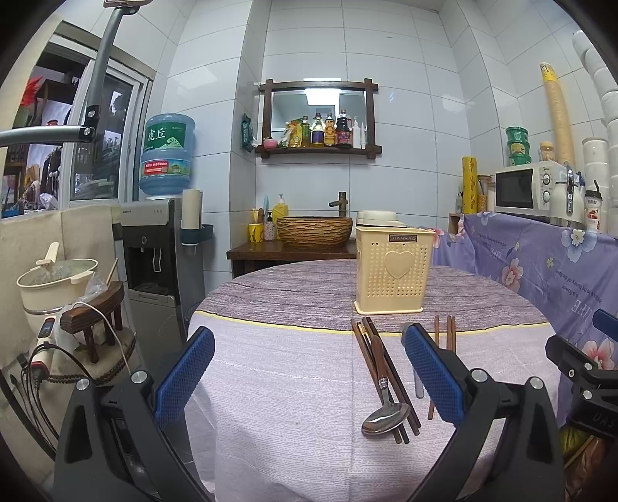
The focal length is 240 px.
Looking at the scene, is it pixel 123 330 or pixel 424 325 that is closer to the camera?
pixel 424 325

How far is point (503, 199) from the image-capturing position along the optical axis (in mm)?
907

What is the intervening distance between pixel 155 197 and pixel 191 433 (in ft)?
3.427

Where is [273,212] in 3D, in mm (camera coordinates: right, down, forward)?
(-220, -279, 1406)

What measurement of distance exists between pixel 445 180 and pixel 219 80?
153.9 centimetres

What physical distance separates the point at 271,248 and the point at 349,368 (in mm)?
912

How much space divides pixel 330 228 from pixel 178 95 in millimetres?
1187

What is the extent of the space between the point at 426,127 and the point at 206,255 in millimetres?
1604

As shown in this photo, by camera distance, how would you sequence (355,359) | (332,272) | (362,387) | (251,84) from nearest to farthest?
1. (362,387)
2. (355,359)
3. (332,272)
4. (251,84)

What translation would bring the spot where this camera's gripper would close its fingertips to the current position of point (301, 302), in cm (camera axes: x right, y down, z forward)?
(-1.6, 5.5, 35.6)

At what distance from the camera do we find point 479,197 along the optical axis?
1.145 meters

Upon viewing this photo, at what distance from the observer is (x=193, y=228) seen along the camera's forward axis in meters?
0.914

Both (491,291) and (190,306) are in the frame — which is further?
(190,306)

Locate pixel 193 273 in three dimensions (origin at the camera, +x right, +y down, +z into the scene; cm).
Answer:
(-56.9, 7.3, 106.1)

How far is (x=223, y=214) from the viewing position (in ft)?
3.630

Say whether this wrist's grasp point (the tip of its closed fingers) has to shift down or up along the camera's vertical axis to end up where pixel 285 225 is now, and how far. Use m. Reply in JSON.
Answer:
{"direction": "up", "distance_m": 0.194}

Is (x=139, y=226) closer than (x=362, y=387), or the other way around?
(x=362, y=387)

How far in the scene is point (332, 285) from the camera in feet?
1.938

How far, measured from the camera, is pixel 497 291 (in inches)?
18.88

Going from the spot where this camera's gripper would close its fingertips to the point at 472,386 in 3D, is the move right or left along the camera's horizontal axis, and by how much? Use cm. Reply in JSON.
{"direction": "right", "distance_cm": 5.5}

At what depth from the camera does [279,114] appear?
1.372 m

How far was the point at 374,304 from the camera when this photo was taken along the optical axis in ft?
1.396

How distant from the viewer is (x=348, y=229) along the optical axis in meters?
1.138

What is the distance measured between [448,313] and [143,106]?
1.587 metres

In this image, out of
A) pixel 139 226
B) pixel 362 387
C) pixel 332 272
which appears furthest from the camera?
pixel 139 226

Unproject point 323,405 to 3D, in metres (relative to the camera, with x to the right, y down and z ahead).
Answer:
(0.014, 0.151, 0.212)

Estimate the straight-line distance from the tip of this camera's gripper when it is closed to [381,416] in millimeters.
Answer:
134
